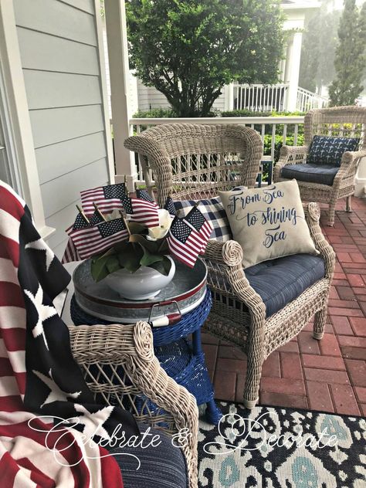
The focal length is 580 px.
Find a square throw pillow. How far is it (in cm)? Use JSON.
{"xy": [268, 221], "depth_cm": 269.2}
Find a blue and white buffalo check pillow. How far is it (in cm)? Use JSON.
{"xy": [210, 215], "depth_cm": 276.2}
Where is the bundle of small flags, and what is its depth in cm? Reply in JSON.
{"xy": [138, 211], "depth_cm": 201.0}
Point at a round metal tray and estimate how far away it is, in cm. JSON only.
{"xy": [140, 310], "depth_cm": 203.8}
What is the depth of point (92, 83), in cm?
310.5
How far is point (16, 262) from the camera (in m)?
1.781
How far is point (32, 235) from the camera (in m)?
1.860
